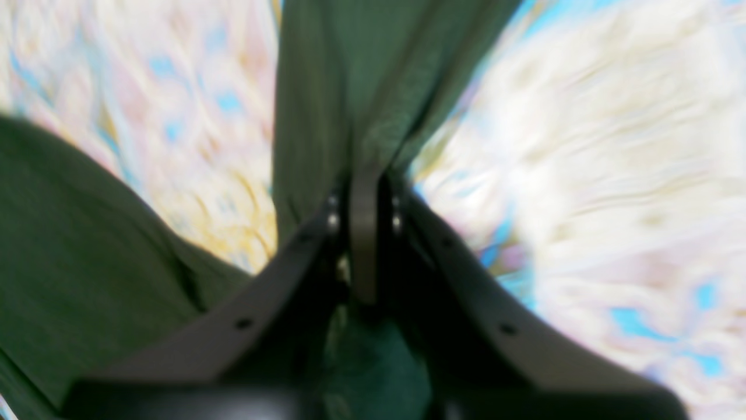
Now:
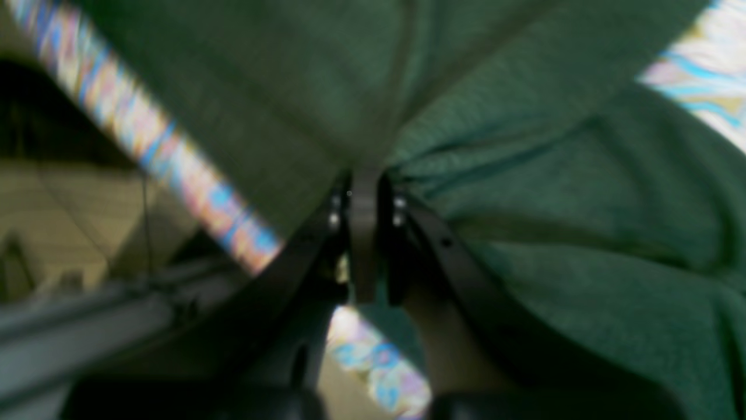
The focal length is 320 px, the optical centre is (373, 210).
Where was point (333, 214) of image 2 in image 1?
on the gripper
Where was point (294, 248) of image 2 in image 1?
on the gripper
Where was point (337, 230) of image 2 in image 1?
on the gripper
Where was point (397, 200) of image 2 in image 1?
on the gripper
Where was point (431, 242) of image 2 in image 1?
on the gripper
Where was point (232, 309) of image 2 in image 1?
on the gripper
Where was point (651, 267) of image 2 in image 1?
out of view
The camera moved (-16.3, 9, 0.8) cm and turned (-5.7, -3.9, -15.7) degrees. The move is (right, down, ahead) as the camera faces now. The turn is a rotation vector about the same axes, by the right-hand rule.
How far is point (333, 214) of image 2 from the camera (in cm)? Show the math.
Same point in image 1: it moves with the camera, so can't triangulate
Depth ≈ 9.4 cm
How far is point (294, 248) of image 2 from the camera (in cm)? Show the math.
Same point in image 1: it moves with the camera, so can't triangulate
Depth ≈ 8.0 cm
